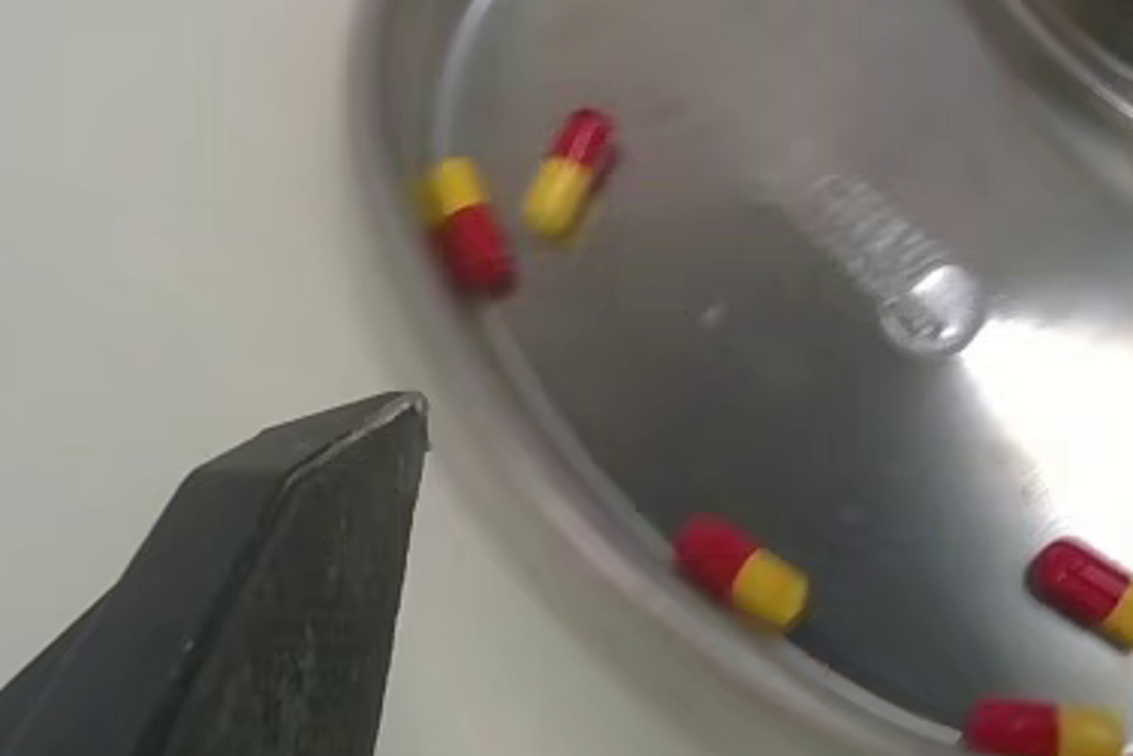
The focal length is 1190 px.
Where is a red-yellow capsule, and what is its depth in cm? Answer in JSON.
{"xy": [583, 155], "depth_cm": 18.5}
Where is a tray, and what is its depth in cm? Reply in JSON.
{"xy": [968, 212], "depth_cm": 18.7}
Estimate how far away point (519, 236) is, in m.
0.185
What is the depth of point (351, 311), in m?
0.189
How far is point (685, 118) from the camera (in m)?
0.195
